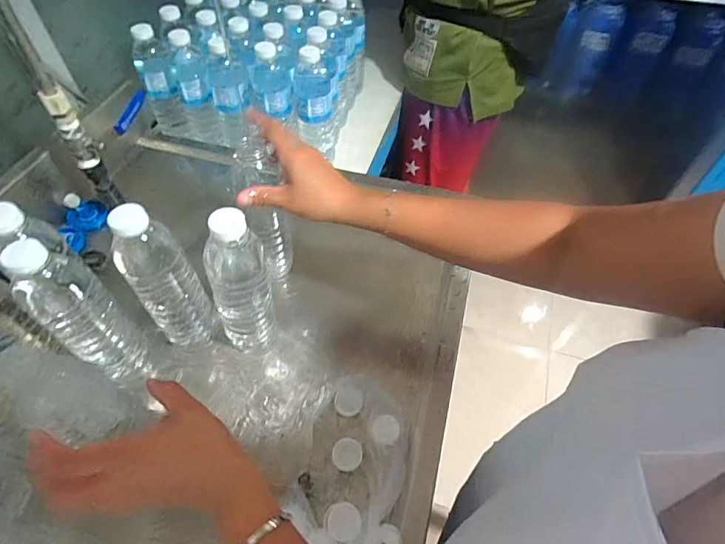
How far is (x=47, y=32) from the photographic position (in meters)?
0.605

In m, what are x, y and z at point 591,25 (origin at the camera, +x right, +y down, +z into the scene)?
(1.006, -1.084, 1.878)

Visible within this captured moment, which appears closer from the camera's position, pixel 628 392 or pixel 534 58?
pixel 628 392

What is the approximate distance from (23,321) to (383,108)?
2.499 ft

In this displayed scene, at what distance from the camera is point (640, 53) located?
2.014 metres

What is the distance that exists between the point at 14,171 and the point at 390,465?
1.983 feet

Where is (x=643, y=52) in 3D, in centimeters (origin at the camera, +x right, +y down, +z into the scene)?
(131.7, -102.9, 200.4)

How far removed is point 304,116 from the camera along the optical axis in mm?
697

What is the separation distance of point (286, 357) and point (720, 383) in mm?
415

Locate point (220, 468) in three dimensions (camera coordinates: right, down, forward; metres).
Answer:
(-0.108, 0.148, 0.323)

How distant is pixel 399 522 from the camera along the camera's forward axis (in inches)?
16.42

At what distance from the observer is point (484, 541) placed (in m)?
0.298

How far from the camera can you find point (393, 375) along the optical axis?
511mm

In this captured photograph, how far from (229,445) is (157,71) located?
2.159ft

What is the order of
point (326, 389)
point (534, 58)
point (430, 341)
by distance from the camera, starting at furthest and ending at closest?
point (534, 58), point (430, 341), point (326, 389)

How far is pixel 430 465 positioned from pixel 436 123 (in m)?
0.715

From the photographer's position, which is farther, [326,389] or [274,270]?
[274,270]

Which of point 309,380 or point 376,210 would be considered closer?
point 376,210

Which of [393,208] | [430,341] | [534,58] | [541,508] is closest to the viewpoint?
[541,508]

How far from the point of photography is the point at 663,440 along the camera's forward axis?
0.653 ft

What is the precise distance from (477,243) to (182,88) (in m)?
0.579

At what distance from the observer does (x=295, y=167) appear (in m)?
0.440

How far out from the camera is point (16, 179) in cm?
56.1
